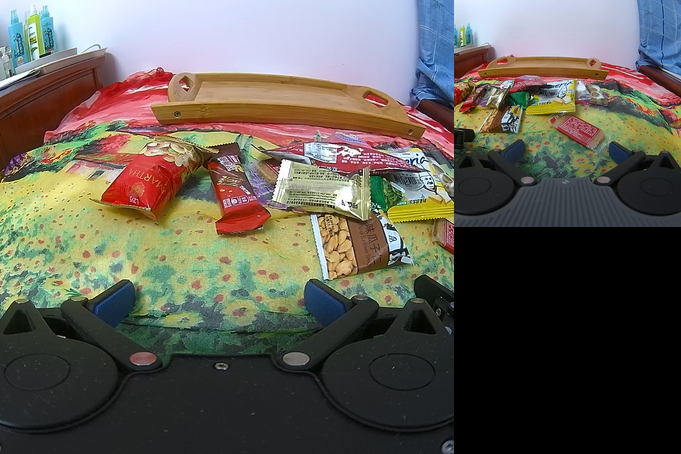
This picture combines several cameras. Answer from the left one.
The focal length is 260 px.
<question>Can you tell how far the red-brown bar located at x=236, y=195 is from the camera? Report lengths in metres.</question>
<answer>0.177 m.</answer>
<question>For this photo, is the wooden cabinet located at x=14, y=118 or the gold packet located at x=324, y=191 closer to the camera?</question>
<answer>The gold packet.</answer>
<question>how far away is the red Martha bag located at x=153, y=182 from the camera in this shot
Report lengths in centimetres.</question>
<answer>16.9 cm.</answer>
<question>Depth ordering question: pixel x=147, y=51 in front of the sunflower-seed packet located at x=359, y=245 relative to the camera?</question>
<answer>Nope.</answer>
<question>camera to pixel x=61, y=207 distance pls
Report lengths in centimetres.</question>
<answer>19.8 cm.</answer>
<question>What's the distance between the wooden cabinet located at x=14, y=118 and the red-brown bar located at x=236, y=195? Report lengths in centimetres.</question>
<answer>41.5 cm.</answer>
